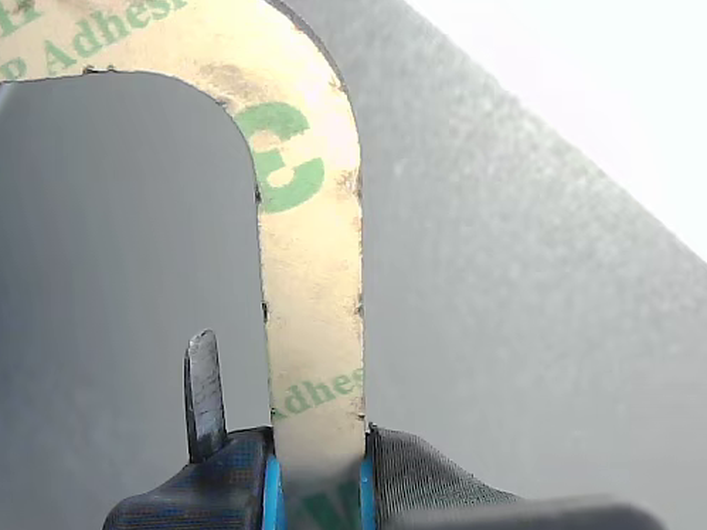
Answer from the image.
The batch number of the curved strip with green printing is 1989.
Question: What distance separates the spot at pixel (594, 211) from the camera in centimeters?
Answer: 23.0 cm

Question: how far is the point located at (543, 335) from the spot at pixel (464, 252) in real life
In centimeters, please.
Answer: 3.1 cm

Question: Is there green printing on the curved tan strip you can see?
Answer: Yes, there is.

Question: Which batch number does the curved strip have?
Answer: The curved strip's batch number is 1989.

Question: Less than 17 cm between the lens and the spot at pixel (464, 252)?
Answer: no

Question: please estimate depth for the point located at (543, 335)
In centimeters, please.
Answer: 24.2 cm

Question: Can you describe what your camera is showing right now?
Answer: A curved, tan strip with green lettering runs down between two dark gripper fingers with blue edges, in front of a plain grey surface with a bright white area at the upper right.

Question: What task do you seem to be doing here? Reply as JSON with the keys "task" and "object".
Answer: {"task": "gripping or handling a strip", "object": "curved tan strip with green printing"}

